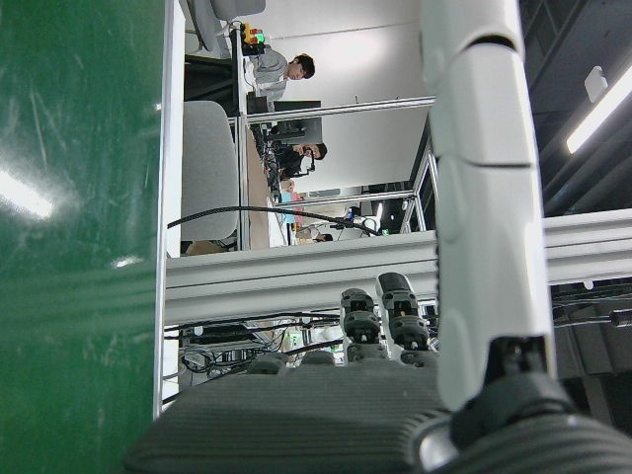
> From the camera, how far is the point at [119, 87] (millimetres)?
265 mm
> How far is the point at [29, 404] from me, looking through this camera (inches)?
6.5 in
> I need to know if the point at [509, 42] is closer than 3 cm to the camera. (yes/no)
no
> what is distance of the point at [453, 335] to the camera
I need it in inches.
2.5 in
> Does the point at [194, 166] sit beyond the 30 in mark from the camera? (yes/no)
yes
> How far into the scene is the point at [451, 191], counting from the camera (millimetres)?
65 mm
